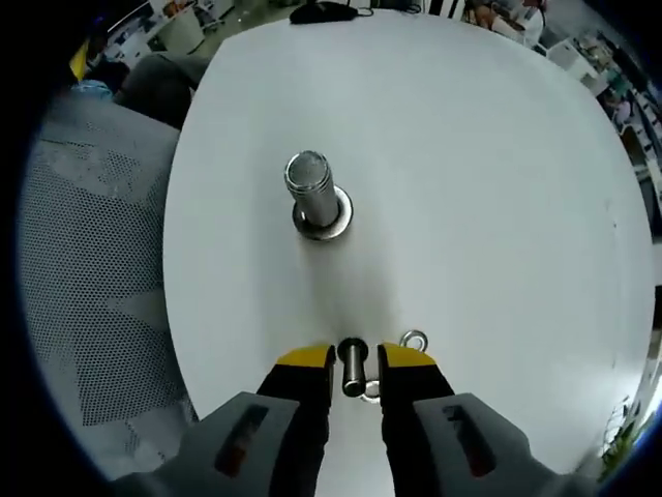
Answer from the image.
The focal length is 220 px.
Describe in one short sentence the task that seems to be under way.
A gripper seems to be picking up or placing small metal hardware on a white table.
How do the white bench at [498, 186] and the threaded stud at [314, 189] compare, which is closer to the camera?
The threaded stud.
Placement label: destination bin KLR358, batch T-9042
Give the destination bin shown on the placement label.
Bin KLR358
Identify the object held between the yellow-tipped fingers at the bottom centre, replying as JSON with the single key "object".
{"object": "small metal bolt or pin"}
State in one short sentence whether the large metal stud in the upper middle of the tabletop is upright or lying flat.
The large metal stud is standing upright.
